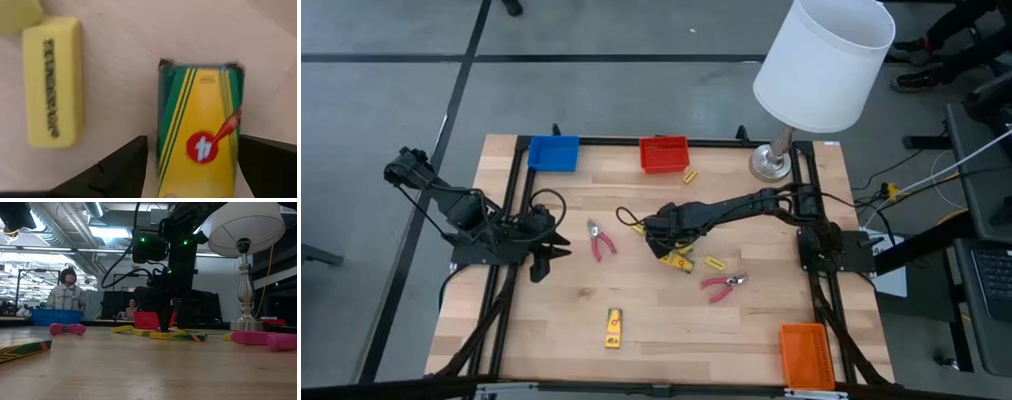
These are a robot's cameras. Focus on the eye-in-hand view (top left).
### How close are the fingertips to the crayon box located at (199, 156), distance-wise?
17 millimetres from the fingertips.

